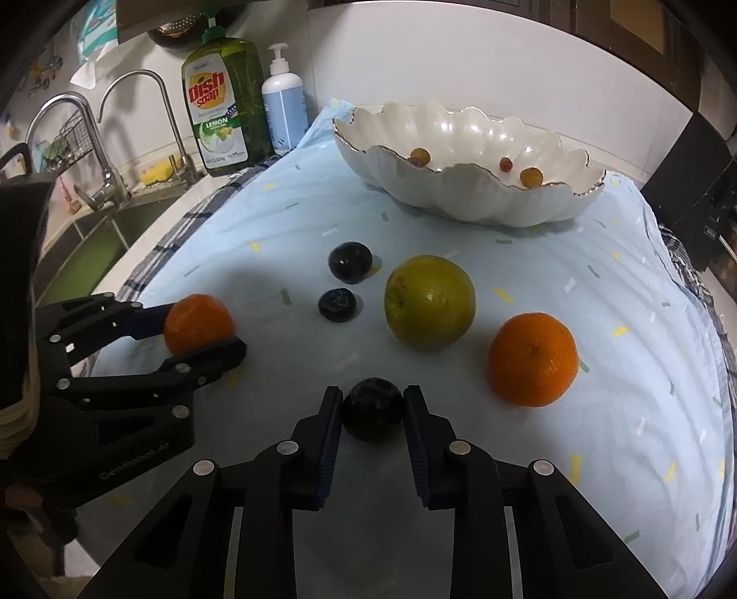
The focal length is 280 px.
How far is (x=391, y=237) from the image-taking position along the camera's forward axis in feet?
0.70

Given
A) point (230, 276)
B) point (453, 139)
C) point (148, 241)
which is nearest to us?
point (230, 276)

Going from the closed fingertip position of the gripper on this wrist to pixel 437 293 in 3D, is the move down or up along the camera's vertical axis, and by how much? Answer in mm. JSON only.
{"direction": "up", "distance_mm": 47}

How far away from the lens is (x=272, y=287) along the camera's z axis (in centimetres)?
18.6

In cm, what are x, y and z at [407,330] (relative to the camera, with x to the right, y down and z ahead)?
(1.7, 0.7, 13.6)

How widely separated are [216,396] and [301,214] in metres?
0.17

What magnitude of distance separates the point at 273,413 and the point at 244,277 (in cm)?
10.8

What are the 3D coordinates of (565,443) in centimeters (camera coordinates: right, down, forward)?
(9.9, 6.5, 11.1)

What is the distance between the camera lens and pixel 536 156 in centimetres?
27.2

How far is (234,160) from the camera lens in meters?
0.33

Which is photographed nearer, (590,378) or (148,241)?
(590,378)

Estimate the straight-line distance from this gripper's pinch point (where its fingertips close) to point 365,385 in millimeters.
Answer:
17

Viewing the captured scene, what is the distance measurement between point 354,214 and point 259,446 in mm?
195

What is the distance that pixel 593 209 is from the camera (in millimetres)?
254

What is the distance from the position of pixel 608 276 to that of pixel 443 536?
23.8 cm

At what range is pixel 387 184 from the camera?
20.6 centimetres

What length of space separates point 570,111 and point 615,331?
1.214ft

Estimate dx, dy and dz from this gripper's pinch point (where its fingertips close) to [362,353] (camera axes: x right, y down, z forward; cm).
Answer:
(-0.7, -1.7, 2.3)

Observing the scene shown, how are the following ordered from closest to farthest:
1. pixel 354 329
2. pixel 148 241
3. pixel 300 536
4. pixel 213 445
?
pixel 300 536 → pixel 213 445 → pixel 354 329 → pixel 148 241

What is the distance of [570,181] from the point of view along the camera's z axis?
224mm

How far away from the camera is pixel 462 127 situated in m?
0.32

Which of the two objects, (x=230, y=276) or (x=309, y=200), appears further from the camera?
(x=309, y=200)

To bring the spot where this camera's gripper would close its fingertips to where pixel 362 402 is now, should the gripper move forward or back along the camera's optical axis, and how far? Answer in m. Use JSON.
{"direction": "back", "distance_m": 0.019}

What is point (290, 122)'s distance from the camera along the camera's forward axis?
322 mm

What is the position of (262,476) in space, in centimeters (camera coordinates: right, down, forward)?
(-2.9, 4.2, 6.2)

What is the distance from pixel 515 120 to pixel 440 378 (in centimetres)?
37.7

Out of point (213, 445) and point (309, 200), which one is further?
point (309, 200)
